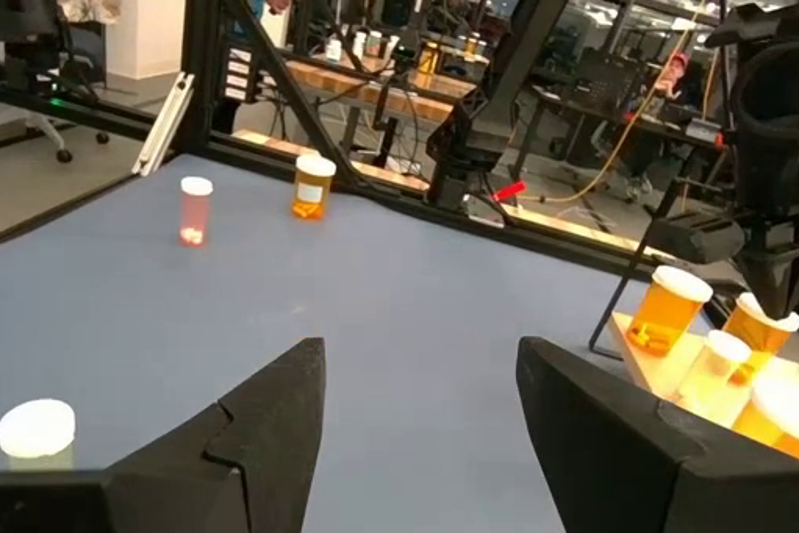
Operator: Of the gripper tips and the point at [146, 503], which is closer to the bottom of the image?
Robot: The point at [146, 503] is closer to the bottom edge than the gripper tips.
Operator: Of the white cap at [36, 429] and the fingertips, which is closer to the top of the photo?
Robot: The fingertips are closer to the top edge than the white cap at [36, 429].
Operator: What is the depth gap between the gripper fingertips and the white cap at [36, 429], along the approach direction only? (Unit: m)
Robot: About 0.075 m.
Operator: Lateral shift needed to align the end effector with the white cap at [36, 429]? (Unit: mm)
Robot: Should be 153 mm to the left.
